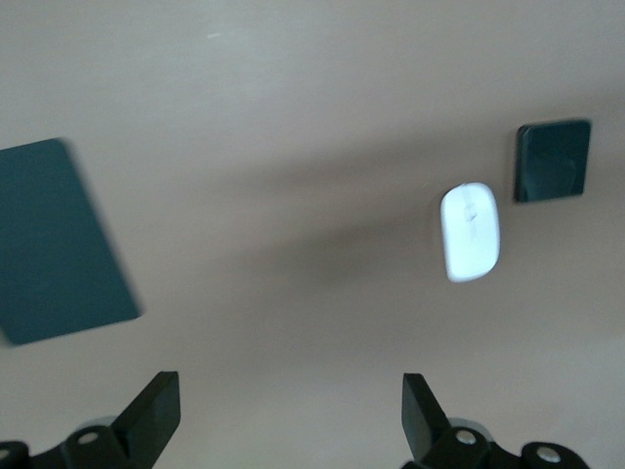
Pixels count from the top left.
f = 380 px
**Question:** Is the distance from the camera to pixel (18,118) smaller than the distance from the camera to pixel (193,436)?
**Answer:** yep

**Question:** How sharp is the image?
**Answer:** The image is somewhat soft and blurry.

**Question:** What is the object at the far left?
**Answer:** A dark flat pad with rounded corners

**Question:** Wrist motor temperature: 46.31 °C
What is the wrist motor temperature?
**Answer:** The wrist motor temperature is 46.31 °C.

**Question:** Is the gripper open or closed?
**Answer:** Open

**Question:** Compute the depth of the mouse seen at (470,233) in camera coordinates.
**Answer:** 417 mm

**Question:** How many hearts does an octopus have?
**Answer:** An octopus has three hearts.

